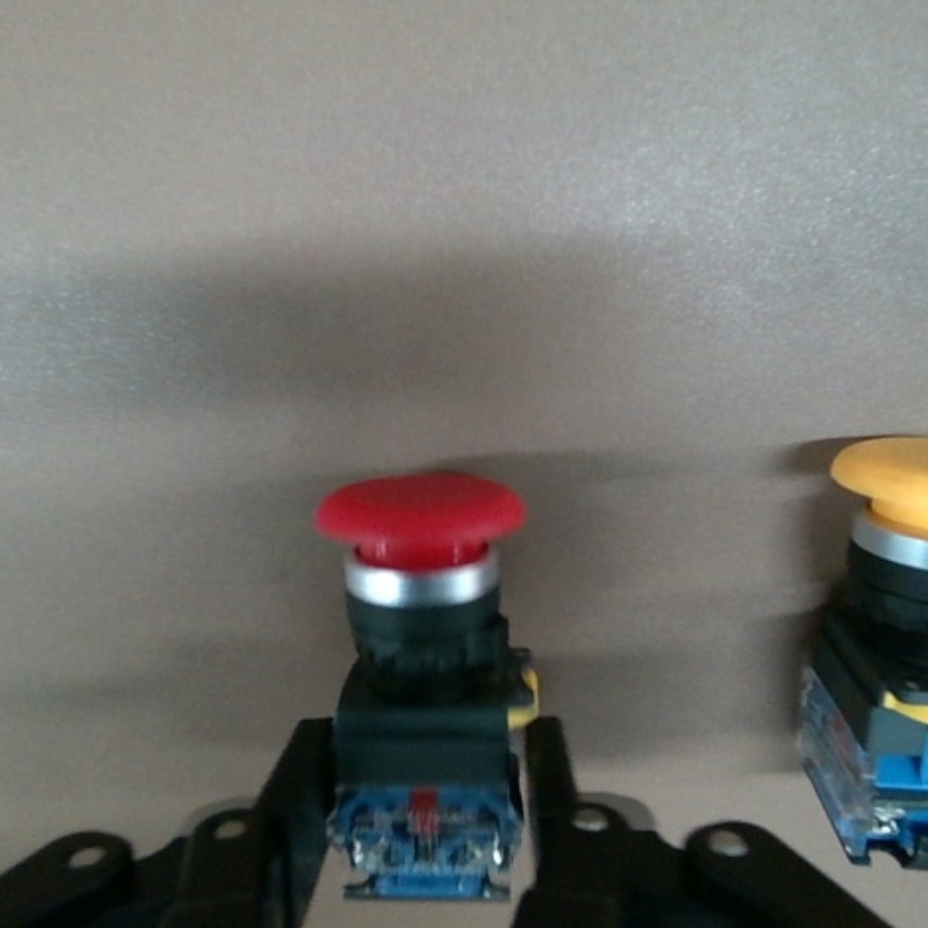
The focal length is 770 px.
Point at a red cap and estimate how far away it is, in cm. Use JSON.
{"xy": [427, 520], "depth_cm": 14.0}
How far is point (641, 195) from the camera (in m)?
0.14
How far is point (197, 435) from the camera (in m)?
0.17
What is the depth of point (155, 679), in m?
0.18
